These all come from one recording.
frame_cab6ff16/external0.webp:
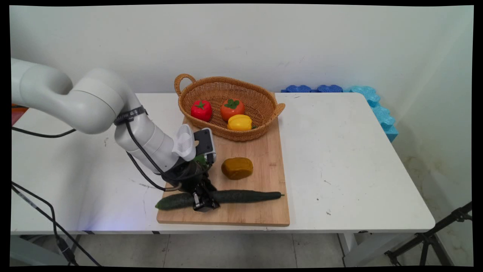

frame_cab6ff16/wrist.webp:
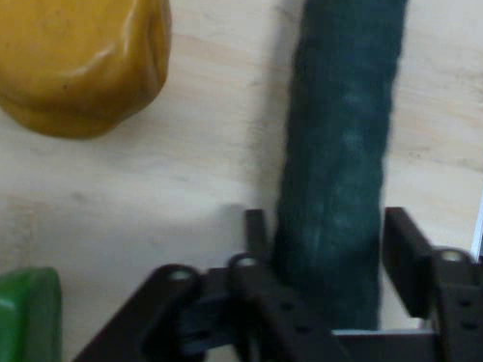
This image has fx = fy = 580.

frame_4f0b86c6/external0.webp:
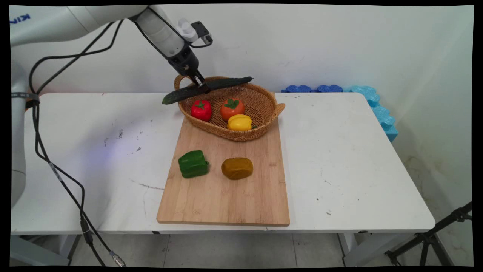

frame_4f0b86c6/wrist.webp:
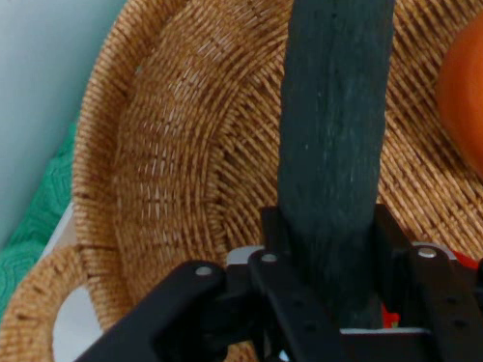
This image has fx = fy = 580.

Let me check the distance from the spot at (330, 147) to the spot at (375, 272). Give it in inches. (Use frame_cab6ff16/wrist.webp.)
I get 1.6 in.
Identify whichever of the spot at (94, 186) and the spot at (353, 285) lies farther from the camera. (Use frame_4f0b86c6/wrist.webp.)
The spot at (94, 186) is deeper.
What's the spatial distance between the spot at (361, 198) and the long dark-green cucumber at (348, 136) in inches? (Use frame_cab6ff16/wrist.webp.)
The distance is about 0.7 in.
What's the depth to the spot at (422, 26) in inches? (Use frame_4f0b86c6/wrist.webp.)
Approximately 10.9 in.
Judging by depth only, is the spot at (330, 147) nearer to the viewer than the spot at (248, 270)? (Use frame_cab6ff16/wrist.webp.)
nope
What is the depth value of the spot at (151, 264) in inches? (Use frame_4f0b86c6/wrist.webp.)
Around 10.6 in.
